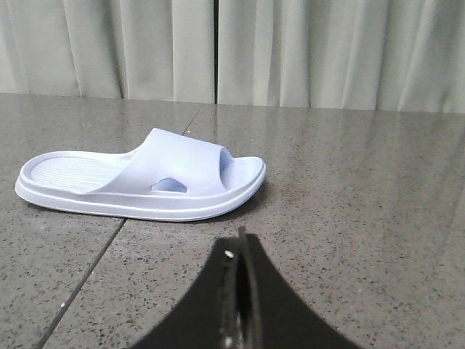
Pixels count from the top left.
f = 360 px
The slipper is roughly 7.1 cm across.
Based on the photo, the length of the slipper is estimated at 23.1 cm.
